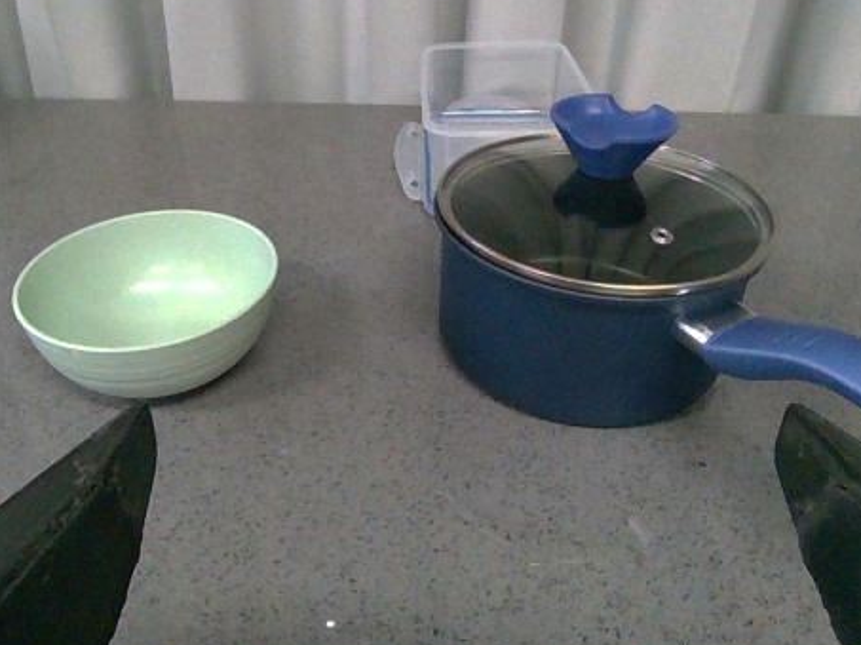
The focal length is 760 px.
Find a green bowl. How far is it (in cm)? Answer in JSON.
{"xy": [149, 303], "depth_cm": 45.2}
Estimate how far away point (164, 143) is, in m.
0.69
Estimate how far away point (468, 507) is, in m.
0.34
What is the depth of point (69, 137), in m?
0.70
